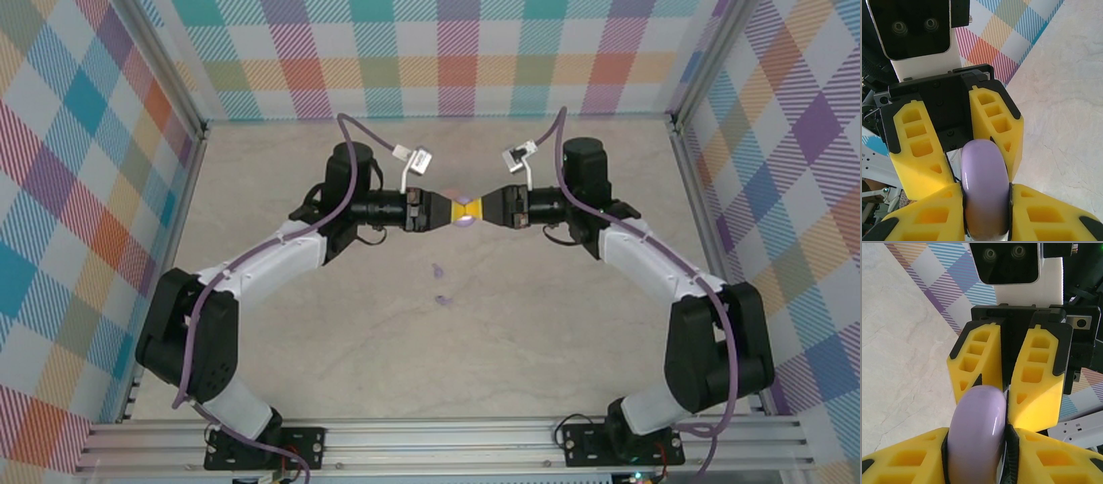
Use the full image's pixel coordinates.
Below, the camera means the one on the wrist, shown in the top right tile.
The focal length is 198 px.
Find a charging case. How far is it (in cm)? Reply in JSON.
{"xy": [984, 181], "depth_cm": 7.8}
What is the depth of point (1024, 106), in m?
0.554
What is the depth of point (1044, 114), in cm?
47.0
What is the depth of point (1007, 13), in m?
0.662
